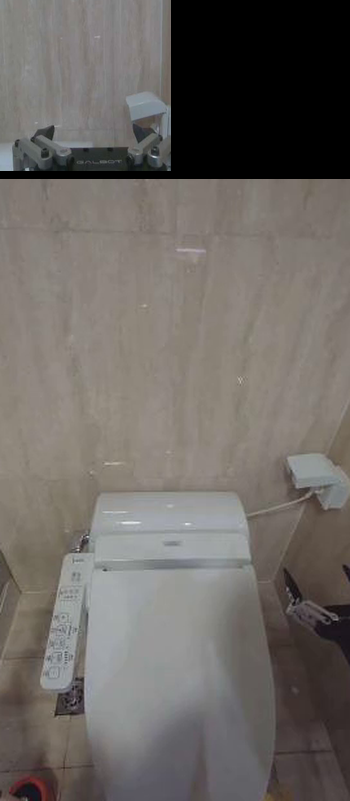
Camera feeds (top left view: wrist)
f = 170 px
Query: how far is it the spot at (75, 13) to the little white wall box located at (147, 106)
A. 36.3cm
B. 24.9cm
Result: A
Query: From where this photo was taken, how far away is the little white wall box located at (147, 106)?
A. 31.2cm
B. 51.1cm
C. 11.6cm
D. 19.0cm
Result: B
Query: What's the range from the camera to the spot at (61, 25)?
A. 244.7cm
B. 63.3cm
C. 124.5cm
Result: B
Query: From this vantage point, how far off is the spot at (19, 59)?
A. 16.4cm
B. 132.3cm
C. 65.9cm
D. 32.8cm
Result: C
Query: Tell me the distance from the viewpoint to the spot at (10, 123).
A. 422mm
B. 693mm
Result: B
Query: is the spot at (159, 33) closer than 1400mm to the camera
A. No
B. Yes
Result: B
